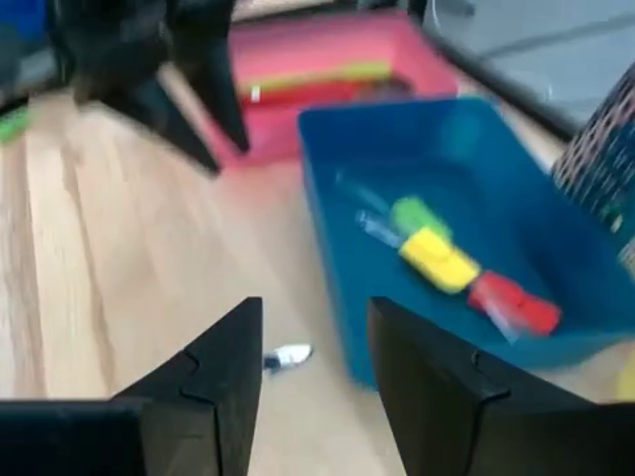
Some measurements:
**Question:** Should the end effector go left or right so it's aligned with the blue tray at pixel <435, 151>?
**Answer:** Right.

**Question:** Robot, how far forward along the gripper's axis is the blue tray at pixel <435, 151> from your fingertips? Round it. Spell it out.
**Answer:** Fourteen inches.

